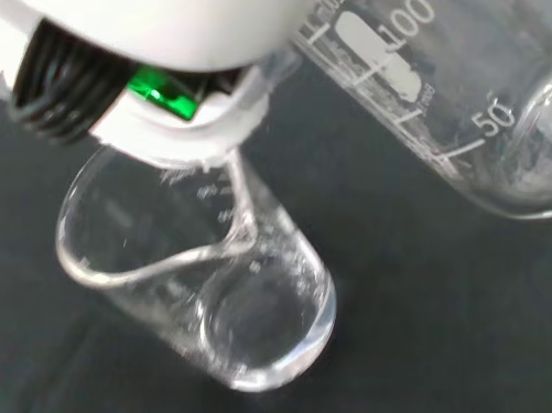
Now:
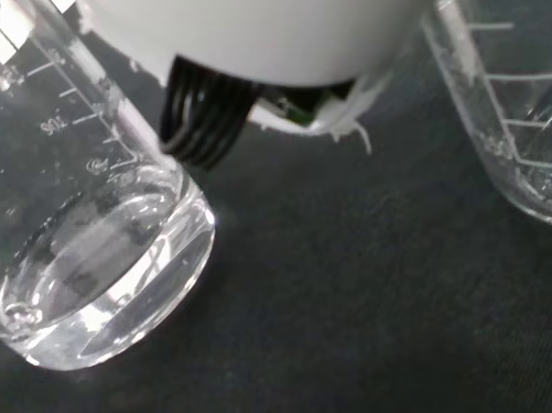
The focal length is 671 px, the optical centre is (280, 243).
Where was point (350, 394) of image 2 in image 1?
out of view
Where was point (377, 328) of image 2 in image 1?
[455, 408]
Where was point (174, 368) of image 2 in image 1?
[327, 404]
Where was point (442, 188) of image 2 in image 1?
[492, 312]
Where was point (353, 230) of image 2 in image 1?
[435, 328]
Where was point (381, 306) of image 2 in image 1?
[457, 393]
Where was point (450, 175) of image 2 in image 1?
[497, 303]
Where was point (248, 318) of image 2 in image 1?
[372, 380]
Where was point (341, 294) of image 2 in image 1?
[431, 377]
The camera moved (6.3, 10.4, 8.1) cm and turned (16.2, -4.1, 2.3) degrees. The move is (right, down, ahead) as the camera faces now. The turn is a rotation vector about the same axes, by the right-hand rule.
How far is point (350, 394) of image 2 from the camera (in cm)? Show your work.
Same point in image 1: out of view, so can't triangulate
Estimated depth ~ 12.1 cm
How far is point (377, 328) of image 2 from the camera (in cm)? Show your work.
Same point in image 1: (455, 408)
Lens distortion: small
With the camera's turn undone = (455, 408) rotated by (-16.2, 4.1, -2.3) degrees = (544, 628)
Shift in y = 628 - 328 = 300 px
Pixels from centre = 628 - 243 = 385 px
Depth = (focal length * move down - pixels from centre * move ahead) / shift = (671 * 10.4 - 385 * 8.1) / 300 = (6978.4 - 3118.5) / 300 = 3859.9 / 300 = 12.9 cm
